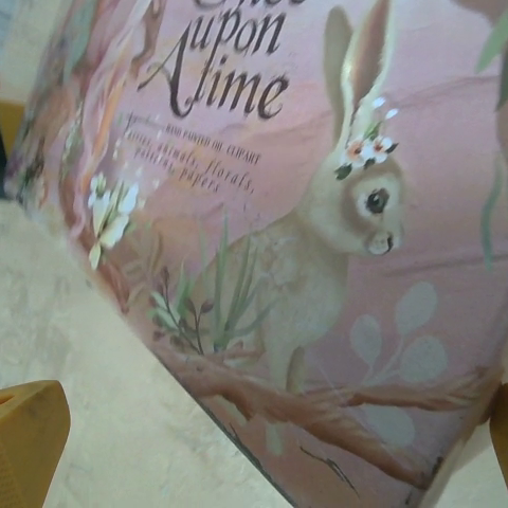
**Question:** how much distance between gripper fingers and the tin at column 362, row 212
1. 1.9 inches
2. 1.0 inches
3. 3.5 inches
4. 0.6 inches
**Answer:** 1. 1.9 inches

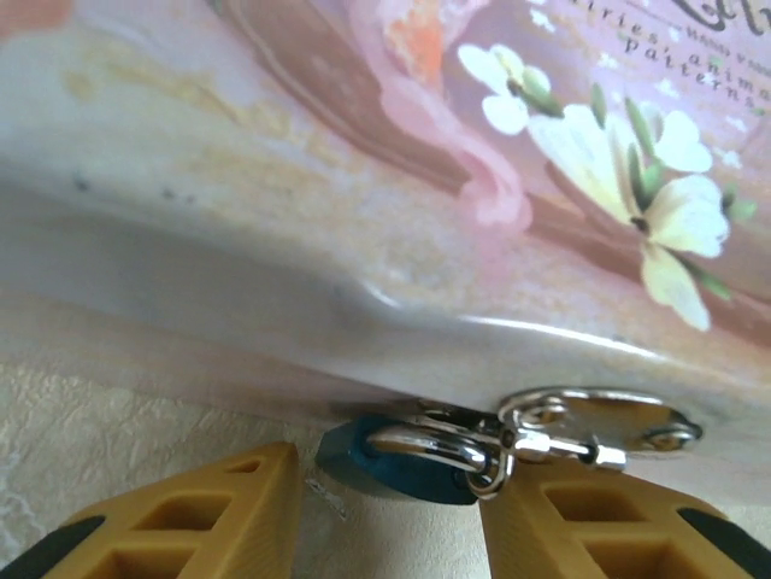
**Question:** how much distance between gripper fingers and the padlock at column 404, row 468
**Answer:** 0.5 inches

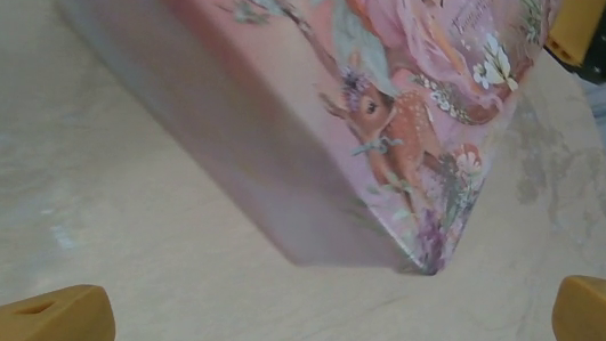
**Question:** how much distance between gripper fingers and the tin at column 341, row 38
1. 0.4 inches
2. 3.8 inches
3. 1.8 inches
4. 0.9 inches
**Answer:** 2. 3.8 inches

